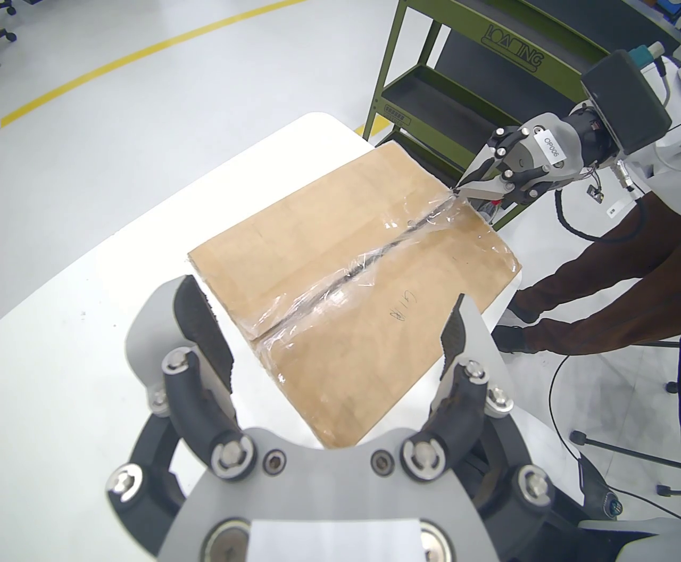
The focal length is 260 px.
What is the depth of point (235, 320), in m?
0.236
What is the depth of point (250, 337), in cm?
23.1
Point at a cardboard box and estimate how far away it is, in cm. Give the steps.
Location: (341, 283)
Edge pixels: (296, 192), (430, 365)
Size in the image = √((430 - 296)² + (365 - 192)²) = 219 px
Real size ≈ 24.0 cm
Depth = focal length × real size / size in the image = 260 × 24.0 / 219 = 28.5 cm
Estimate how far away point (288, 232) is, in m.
0.278
